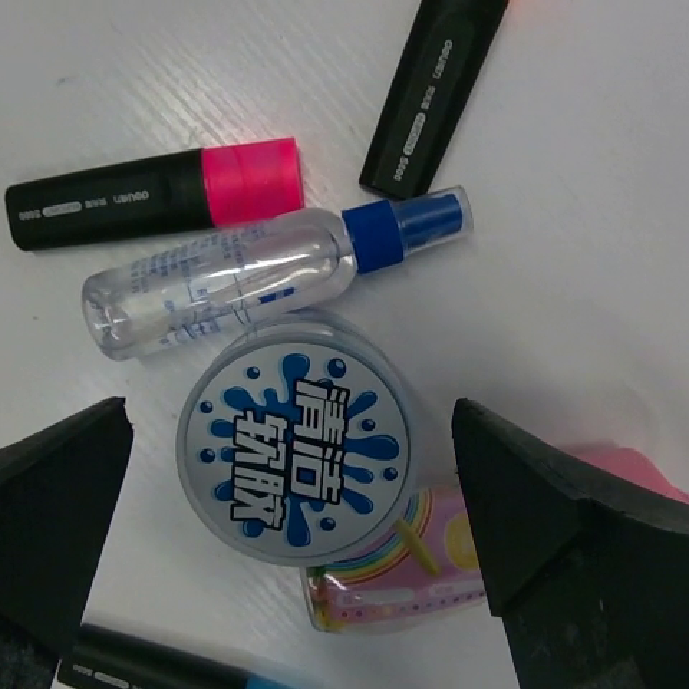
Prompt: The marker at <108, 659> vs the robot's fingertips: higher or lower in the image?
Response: lower

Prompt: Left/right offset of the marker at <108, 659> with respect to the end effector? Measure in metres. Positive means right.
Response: -0.074

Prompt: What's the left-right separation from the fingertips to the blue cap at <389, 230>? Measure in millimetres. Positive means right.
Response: +31

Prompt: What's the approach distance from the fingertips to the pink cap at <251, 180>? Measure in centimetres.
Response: 8.0

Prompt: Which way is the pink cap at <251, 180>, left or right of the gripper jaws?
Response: left

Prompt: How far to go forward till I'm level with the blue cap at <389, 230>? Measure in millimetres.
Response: 63

